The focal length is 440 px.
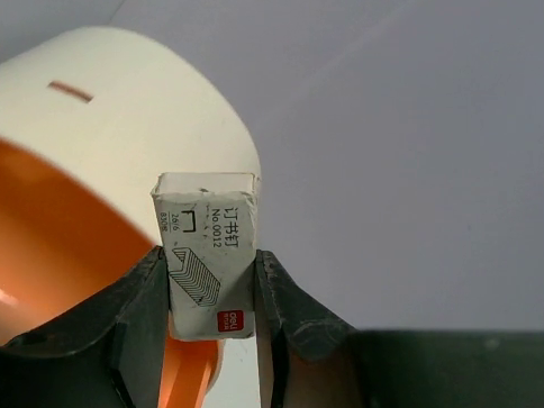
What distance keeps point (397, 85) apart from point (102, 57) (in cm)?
35.1

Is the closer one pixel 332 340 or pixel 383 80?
pixel 332 340

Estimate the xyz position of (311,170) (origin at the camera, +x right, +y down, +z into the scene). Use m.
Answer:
(0.050, -0.043, 0.574)

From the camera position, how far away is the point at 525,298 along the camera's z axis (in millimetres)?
539

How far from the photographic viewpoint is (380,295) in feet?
1.97

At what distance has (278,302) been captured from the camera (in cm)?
9.6

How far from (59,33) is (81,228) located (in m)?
0.42

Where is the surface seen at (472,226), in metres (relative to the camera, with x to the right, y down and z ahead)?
(0.231, 0.026, 0.532)

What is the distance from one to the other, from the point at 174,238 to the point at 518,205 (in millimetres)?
484

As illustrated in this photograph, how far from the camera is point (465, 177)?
51.7cm

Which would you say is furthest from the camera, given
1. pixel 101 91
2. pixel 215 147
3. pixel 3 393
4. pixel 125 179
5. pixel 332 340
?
pixel 215 147

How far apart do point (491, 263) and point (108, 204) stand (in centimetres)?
48.8

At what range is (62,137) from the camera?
0.603 feet

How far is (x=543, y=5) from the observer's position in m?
0.44

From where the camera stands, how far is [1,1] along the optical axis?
1.403 feet

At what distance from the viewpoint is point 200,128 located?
269mm

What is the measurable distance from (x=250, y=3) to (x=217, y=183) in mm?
467

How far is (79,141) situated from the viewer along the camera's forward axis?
0.19 m

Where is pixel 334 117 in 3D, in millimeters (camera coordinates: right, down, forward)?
(74, -104, 543)

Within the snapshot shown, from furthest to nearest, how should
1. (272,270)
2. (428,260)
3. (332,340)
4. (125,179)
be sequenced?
(428,260)
(125,179)
(272,270)
(332,340)

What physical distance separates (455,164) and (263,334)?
18.58 inches

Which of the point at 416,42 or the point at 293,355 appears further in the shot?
the point at 416,42
